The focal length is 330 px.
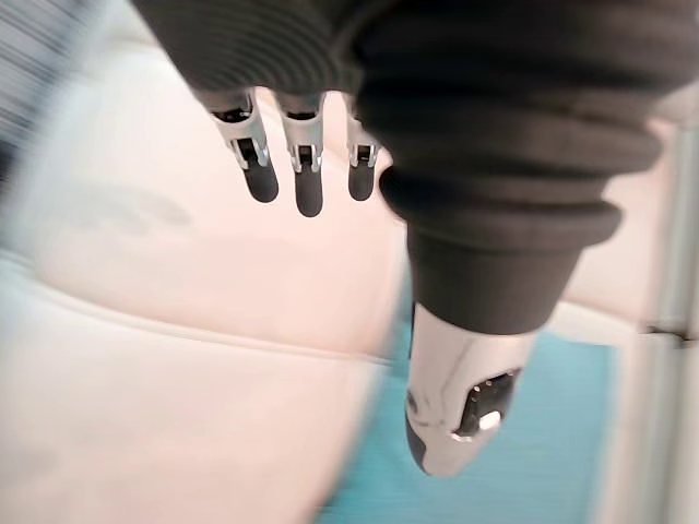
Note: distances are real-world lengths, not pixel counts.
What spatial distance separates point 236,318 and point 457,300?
0.729ft

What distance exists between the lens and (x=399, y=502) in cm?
36.3

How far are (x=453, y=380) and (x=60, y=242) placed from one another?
0.940ft

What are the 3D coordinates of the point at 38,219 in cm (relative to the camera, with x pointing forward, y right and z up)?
(24.4, -23.7, 3.8)

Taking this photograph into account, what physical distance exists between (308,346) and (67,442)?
0.17 m

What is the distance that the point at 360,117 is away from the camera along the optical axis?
6.2 cm

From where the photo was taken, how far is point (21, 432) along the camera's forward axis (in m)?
0.21

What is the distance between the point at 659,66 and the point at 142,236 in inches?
10.33

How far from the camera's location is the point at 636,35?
1.61 inches

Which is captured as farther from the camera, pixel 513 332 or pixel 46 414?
pixel 46 414

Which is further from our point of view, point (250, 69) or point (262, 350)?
point (262, 350)

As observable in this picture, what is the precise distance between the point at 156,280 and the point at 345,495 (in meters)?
0.31

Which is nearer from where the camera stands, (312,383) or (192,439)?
(192,439)

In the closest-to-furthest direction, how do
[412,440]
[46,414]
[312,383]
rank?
[412,440] < [46,414] < [312,383]

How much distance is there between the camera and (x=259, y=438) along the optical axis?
27.7 cm

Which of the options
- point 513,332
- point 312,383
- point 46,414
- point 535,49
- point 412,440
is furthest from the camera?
point 312,383

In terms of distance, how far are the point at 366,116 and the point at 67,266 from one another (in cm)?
26.4

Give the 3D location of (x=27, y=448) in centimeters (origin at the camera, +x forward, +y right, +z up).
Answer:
(20.6, -20.9, -11.3)

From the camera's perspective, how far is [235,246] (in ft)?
0.82

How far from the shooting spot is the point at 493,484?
1.239 ft

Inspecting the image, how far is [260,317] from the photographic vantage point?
26.7cm

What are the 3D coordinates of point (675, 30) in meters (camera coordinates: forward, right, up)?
(0.040, 0.040, 0.030)

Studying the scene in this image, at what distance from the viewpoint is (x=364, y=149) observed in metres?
0.15
